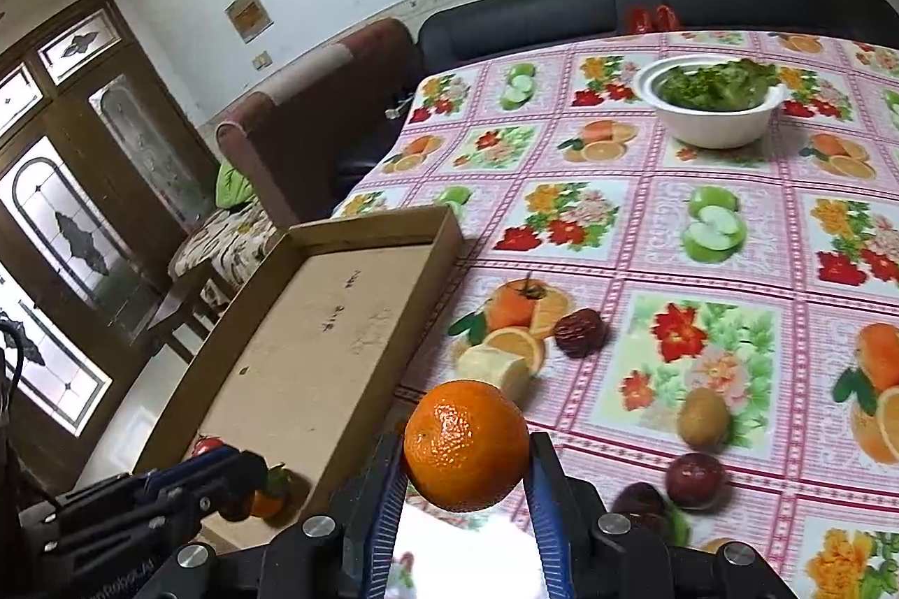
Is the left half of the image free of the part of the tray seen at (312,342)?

No.

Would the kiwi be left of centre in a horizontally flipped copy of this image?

Yes.

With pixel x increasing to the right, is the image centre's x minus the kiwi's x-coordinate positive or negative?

Negative.

